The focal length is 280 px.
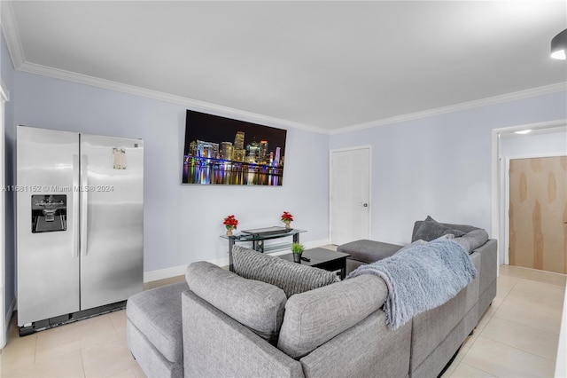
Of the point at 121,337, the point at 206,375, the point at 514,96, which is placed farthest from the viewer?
the point at 514,96

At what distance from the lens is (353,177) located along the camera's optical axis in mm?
5344

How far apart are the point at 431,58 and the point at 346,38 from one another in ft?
3.04

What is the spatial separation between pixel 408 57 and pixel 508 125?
2077 mm

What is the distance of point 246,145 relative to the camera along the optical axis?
4.42 meters

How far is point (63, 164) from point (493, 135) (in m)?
4.95

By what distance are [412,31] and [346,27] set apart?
53 cm

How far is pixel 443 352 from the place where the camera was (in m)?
1.79

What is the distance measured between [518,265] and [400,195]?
6.72 feet

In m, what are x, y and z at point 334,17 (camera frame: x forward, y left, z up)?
(2.00, -0.37, 1.23)

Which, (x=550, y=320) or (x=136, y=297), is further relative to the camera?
(x=550, y=320)

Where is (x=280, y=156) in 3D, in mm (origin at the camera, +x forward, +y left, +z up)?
(4898, 54, 568)

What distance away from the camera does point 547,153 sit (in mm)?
4113

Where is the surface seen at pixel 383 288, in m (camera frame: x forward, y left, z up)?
(1.29, -0.46, -0.46)

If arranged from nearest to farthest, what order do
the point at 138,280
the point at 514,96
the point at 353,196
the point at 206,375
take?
the point at 206,375, the point at 138,280, the point at 514,96, the point at 353,196

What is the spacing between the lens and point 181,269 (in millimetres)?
3797

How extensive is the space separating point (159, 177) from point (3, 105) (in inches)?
64.0

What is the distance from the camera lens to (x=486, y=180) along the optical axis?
3.76 meters

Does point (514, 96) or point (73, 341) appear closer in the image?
point (73, 341)

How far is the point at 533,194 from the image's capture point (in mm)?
4219

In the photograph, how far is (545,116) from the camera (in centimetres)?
338

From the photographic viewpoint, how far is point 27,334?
2342 mm

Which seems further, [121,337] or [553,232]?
[553,232]
